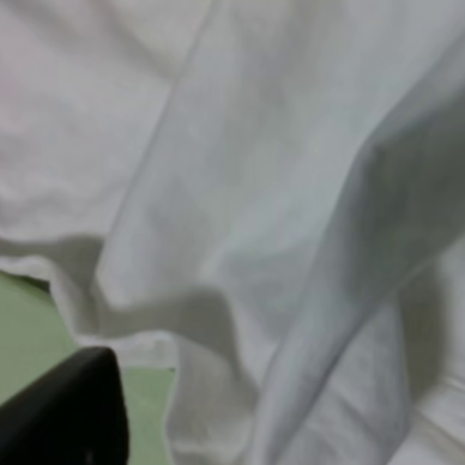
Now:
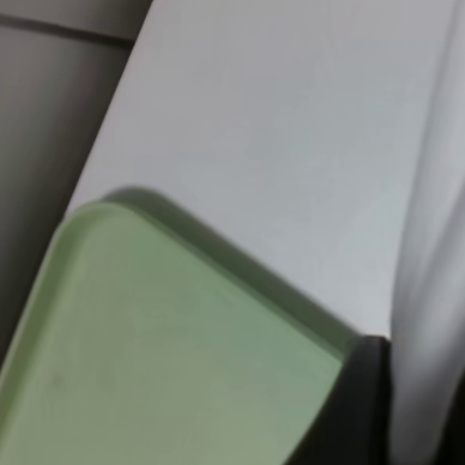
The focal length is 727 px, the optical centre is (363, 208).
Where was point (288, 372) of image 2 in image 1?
out of view
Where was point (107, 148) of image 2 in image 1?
out of view
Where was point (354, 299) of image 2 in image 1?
out of view
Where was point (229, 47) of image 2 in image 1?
out of view
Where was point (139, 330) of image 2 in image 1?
out of view
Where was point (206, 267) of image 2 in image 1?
out of view
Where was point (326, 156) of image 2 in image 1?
out of view
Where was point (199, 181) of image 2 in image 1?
out of view
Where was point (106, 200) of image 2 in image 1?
out of view
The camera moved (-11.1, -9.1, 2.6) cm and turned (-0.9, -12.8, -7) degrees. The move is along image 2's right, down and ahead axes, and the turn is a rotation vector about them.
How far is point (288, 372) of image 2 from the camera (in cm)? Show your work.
Same point in image 1: out of view, so can't triangulate
Estimated depth ≈ 26.9 cm
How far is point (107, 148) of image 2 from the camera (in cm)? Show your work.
Same point in image 1: out of view, so can't triangulate
Estimated depth ≈ 29.9 cm
